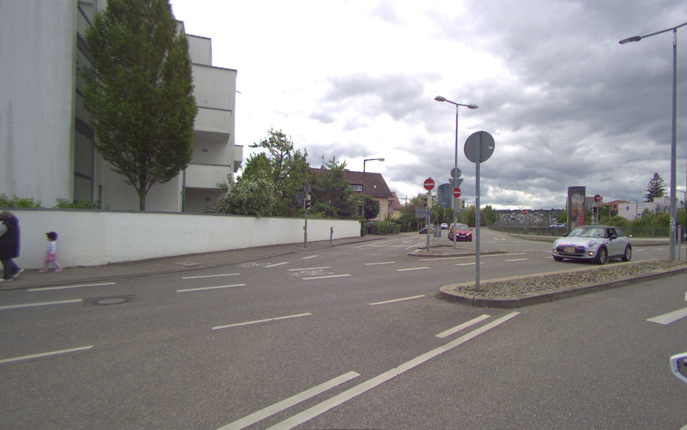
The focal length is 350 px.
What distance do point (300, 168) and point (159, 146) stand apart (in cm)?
1087

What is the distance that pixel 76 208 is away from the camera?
32.9 ft

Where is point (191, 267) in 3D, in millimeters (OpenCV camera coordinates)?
(-4741, 1462, 10803)

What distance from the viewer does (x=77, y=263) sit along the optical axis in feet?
33.1

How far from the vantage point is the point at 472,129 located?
6837 millimetres

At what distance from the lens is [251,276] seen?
9.12 meters

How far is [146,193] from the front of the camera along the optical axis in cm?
1560

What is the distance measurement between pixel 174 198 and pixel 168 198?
22 cm

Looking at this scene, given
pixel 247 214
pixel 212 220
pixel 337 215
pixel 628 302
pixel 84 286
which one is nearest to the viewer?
pixel 628 302

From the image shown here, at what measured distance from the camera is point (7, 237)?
321 inches

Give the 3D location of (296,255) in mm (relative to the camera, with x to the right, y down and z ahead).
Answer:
(-2033, 1474, 14280)

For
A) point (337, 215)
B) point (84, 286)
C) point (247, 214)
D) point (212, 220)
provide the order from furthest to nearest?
point (337, 215)
point (247, 214)
point (212, 220)
point (84, 286)

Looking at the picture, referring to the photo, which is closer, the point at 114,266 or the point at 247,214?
the point at 114,266

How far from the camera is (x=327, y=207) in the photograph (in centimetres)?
3324

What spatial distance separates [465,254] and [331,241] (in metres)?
10.3

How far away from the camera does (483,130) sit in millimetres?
6762

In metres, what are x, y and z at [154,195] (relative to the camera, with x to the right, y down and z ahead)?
(-8.54, -0.97, 15.74)

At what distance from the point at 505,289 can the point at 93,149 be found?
15677 mm

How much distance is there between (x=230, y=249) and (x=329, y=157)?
21.3 metres

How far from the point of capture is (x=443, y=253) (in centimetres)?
1546

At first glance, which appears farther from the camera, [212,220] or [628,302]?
[212,220]

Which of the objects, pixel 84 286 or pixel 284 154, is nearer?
pixel 84 286

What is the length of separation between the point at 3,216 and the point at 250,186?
10269 mm
